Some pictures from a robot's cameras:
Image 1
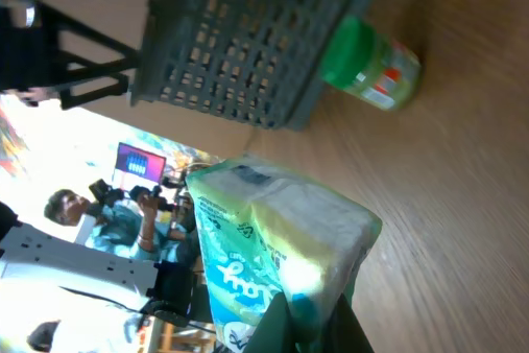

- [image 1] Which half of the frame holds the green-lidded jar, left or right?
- Right
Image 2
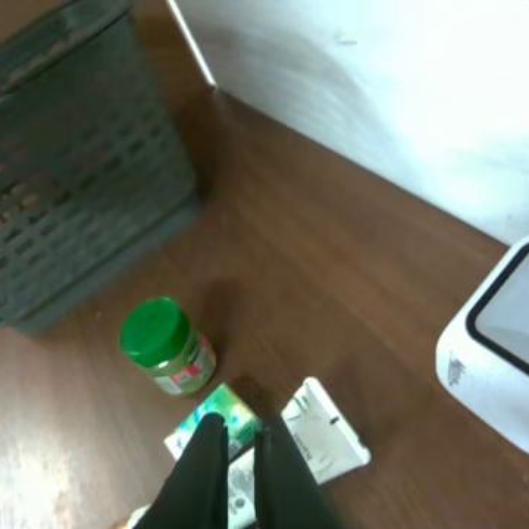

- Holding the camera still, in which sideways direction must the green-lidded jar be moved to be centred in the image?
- Right
